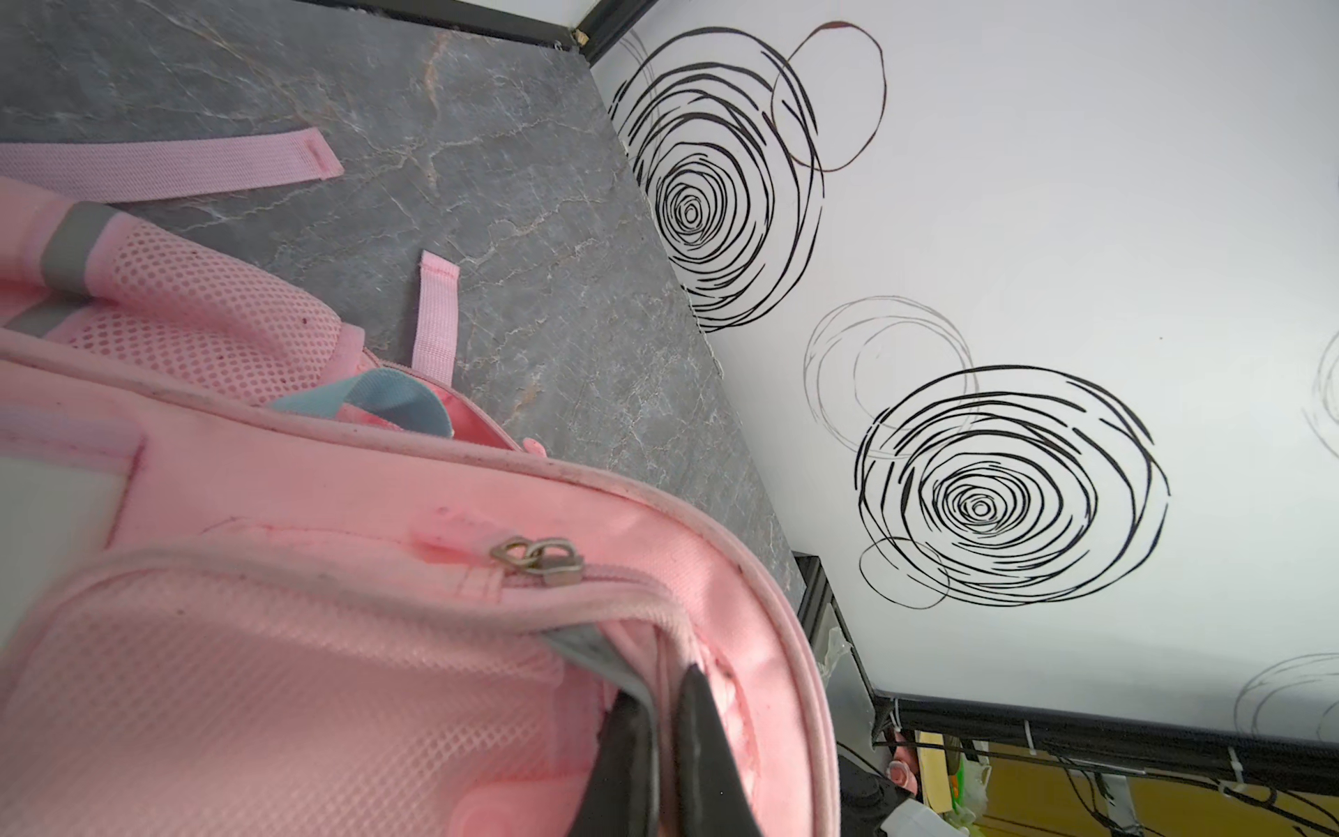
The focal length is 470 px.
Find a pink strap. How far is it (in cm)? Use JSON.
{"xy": [109, 172], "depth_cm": 21.6}
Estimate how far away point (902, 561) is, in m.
0.67
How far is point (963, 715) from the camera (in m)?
0.72
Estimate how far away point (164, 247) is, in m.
0.20
